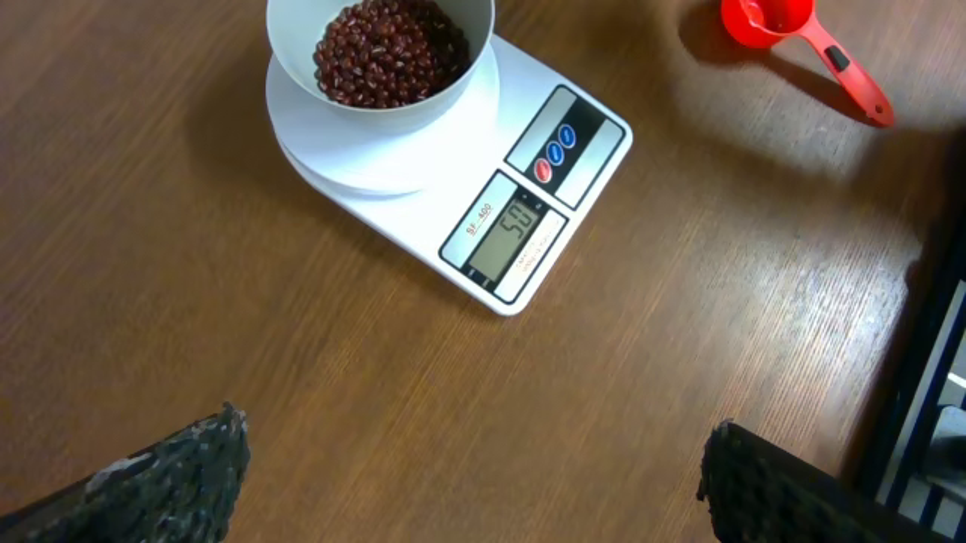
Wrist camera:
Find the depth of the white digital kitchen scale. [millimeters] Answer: 305
